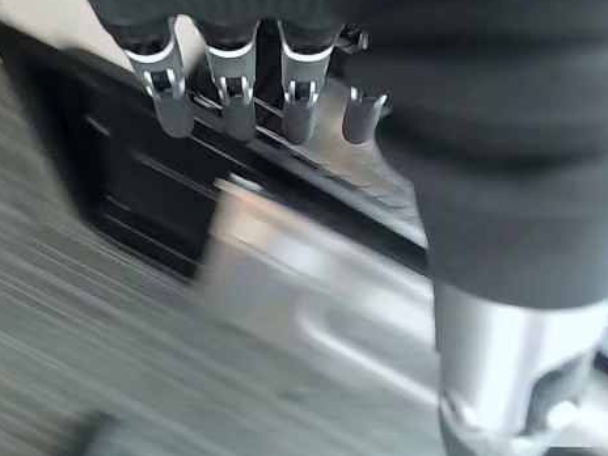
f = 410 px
* **true distance point 389,150 to point 281,9 (centimetres):** 3.3
* **larger camera distance point 388,277 or point 237,45:** point 388,277
* **camera-to-point 26,245 distance (centimetres):** 69.6
* **line length point 26,245 to point 519,391 (centimetres):** 81.3
* **point 519,391 camera range (centimetres):** 7.1
